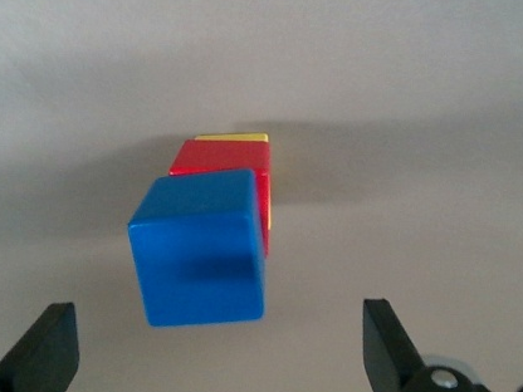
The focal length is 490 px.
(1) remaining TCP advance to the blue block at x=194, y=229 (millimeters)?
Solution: Approximately 25 mm.
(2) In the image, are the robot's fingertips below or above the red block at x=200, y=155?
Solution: Below.
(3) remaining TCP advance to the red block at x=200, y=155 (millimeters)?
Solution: Approximately 97 mm.
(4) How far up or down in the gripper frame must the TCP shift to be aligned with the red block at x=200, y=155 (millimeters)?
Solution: 36 mm up.
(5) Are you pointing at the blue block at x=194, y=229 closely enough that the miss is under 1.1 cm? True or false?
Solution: False.
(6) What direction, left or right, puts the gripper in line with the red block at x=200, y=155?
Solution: Left.
